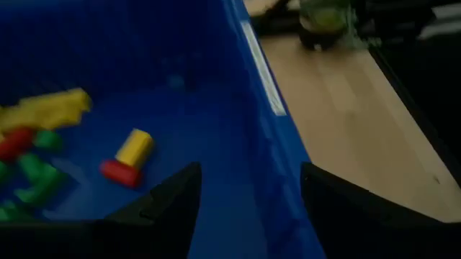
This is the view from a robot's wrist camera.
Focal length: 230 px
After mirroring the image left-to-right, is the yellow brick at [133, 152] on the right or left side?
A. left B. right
B.
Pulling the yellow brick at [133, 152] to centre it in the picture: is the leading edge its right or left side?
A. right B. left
A.
